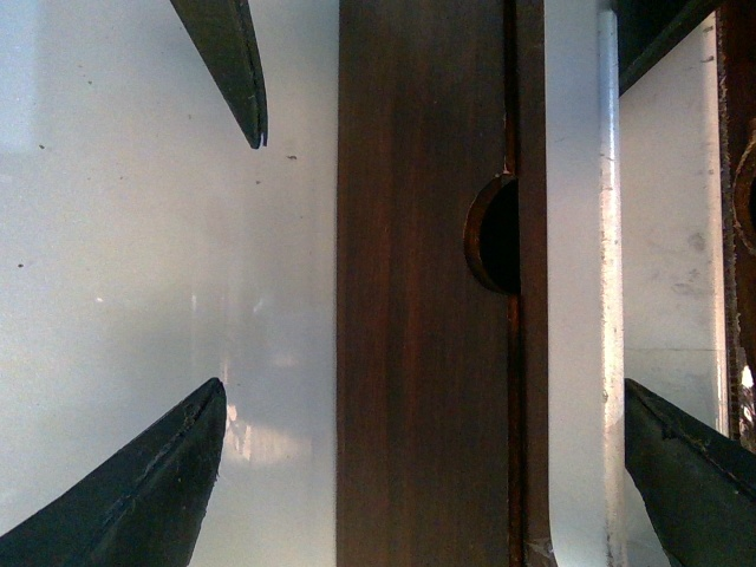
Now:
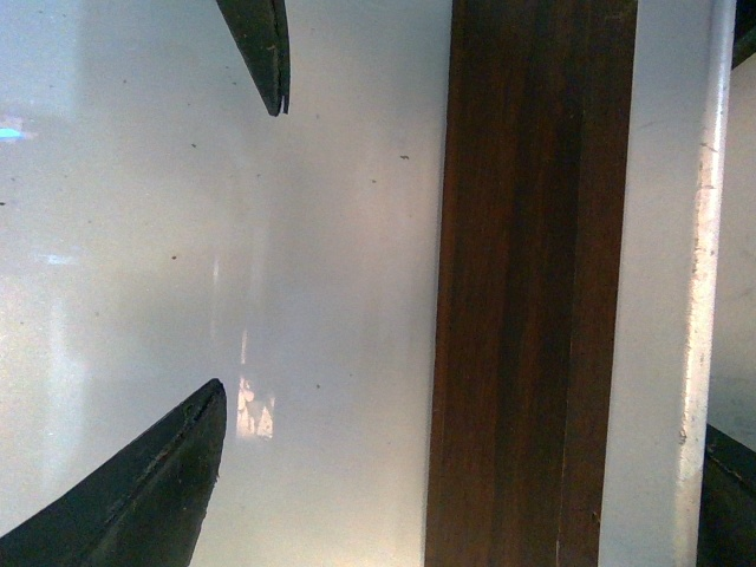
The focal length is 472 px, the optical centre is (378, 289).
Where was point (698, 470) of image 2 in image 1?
on the gripper
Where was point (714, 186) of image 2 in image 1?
moved
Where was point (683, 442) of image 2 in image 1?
on the gripper
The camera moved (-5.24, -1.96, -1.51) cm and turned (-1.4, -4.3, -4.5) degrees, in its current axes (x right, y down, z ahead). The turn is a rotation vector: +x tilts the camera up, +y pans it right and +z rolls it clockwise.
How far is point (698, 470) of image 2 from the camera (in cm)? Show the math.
Same point in image 1: it moves with the camera, so can't triangulate
Estimated depth ≈ 6.8 cm
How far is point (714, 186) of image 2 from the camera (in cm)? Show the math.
Same point in image 1: it moved, so can't triangulate
Estimated depth ≈ 6.6 cm
